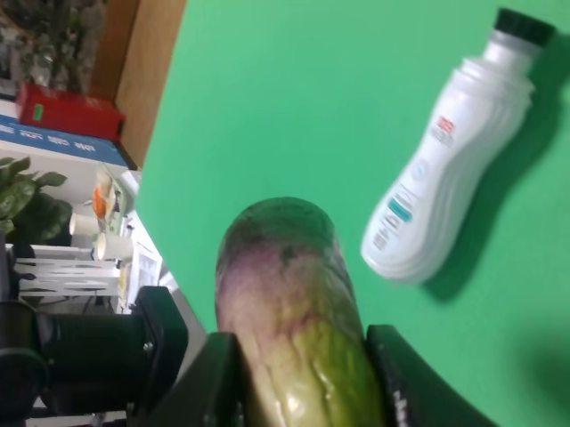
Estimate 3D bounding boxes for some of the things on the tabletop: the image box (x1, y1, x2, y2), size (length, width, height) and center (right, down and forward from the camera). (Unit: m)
white plastic bottle: [361, 9, 555, 283], [0.139, 0.035, 0.039], [0.091, -0.027, 0.275] m

